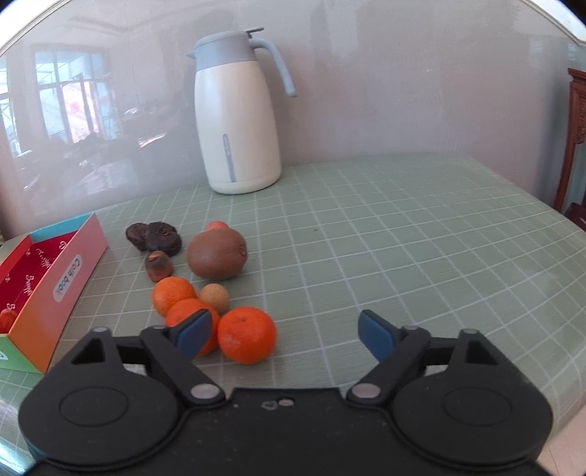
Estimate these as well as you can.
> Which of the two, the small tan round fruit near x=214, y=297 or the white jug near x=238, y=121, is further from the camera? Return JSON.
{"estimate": "white jug"}
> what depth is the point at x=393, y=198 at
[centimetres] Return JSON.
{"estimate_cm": 36.3}
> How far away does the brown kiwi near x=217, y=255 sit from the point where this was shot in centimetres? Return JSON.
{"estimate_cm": 23.5}
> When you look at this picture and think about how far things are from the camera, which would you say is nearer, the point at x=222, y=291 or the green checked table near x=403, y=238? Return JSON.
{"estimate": "point at x=222, y=291"}
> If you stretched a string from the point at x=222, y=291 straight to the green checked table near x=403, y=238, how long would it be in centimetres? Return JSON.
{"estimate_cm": 19.7}
